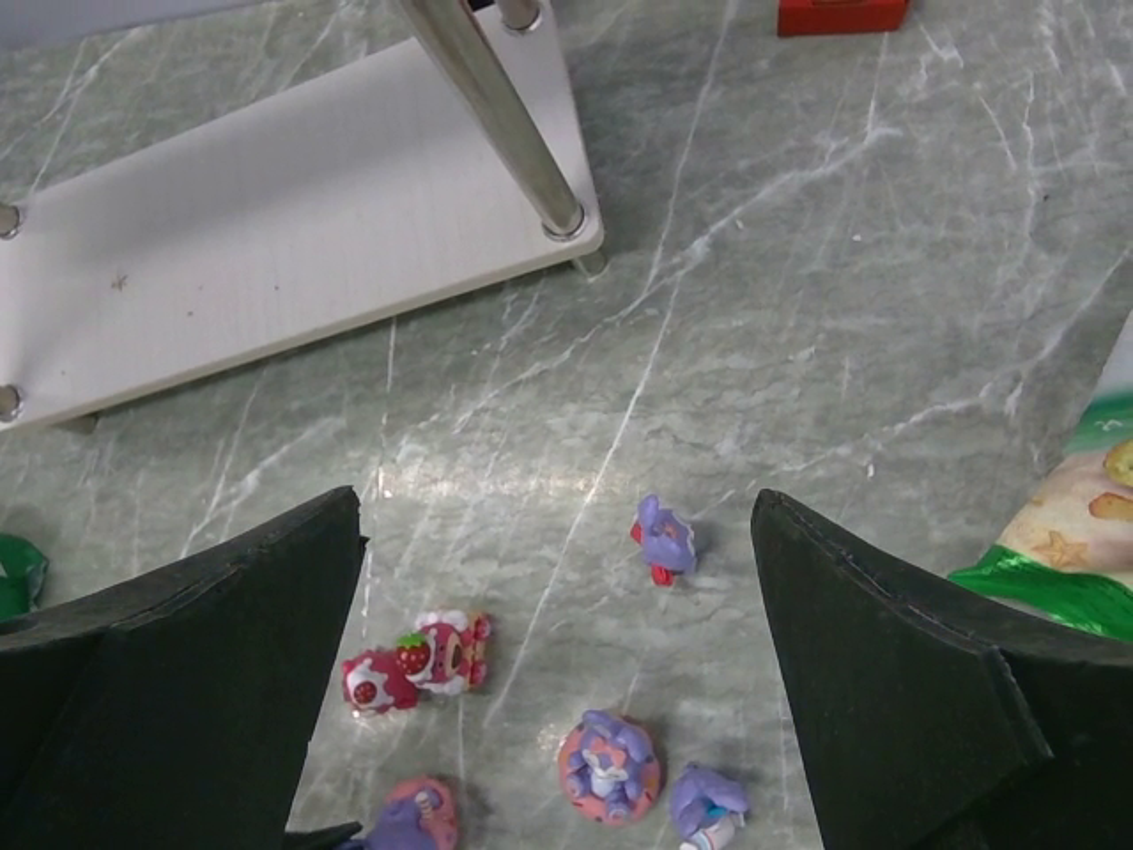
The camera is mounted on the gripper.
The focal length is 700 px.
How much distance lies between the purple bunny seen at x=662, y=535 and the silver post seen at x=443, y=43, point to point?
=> approx. 265 millimeters
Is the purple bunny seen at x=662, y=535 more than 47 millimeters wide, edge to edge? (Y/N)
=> N
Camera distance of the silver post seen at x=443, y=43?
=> approx. 273 millimeters
